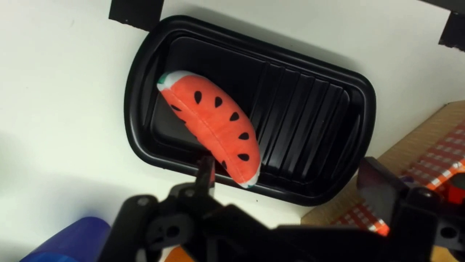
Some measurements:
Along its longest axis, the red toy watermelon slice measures 0.12 m.
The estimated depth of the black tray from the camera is 0.28 m.
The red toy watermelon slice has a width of 0.05 m.
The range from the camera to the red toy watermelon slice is 0.25 m.
